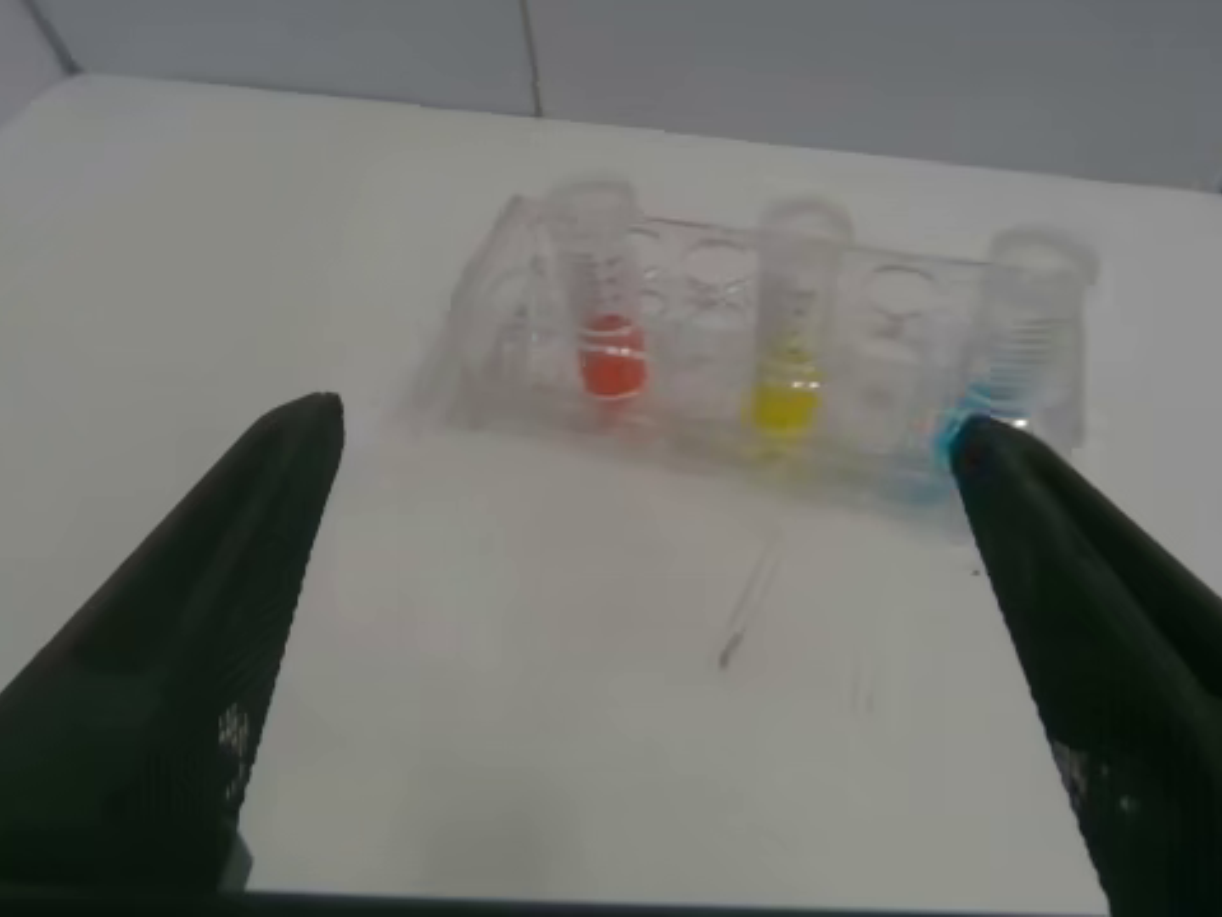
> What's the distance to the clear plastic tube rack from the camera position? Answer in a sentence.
In camera coordinates, the clear plastic tube rack has a depth of 30.3 centimetres.
